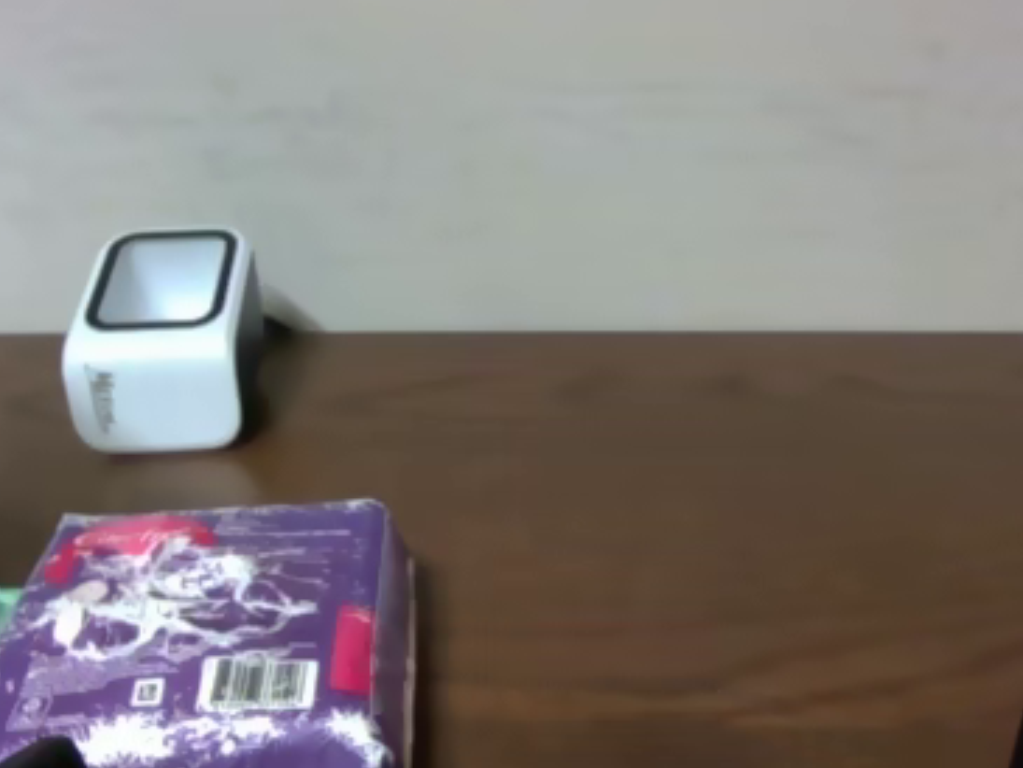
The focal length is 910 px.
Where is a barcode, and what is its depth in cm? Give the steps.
Position in the image: (267, 685)
Edge pixels: (203, 683), (315, 683)
Apparent span = 315 − 203 = 112 px
Real span ≈ 3.1 cm
Depth = focal length × real span ÷ apparent span = 910 × 3.1 ÷ 112 = 25.2 cm
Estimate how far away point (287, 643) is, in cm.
26.8
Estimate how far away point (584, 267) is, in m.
0.588
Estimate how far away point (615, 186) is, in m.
0.559
